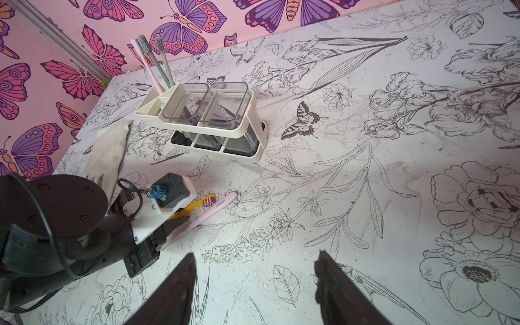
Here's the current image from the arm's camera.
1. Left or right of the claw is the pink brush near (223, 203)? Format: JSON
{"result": "left"}
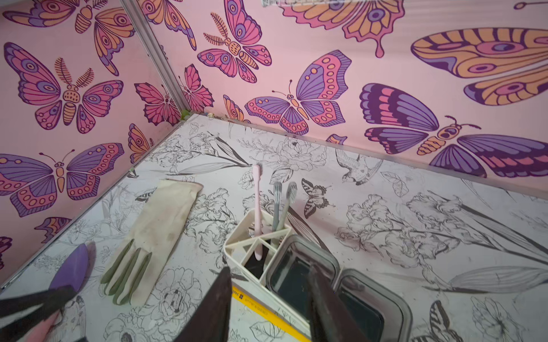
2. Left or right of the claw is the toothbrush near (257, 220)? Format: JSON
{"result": "left"}
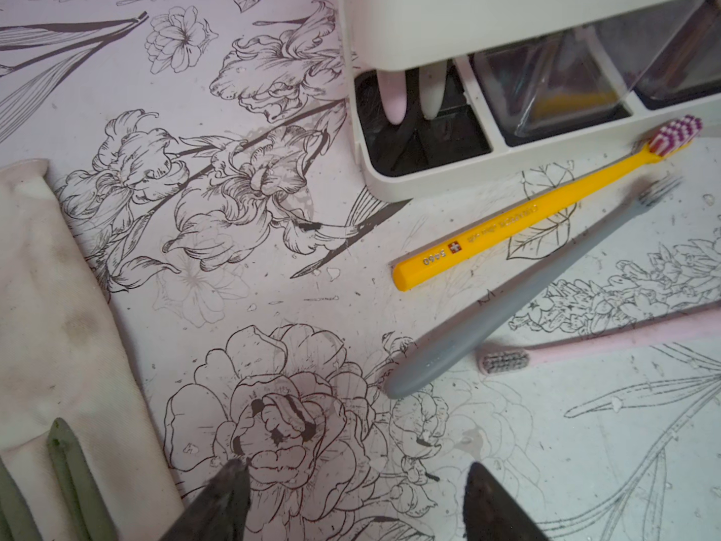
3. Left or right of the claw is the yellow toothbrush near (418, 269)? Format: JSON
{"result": "right"}
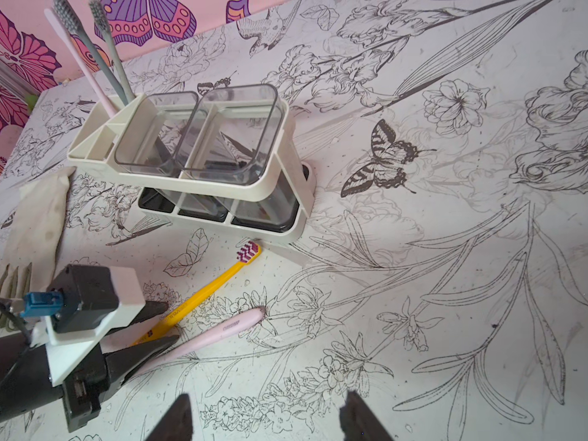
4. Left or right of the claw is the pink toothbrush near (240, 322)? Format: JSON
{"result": "left"}
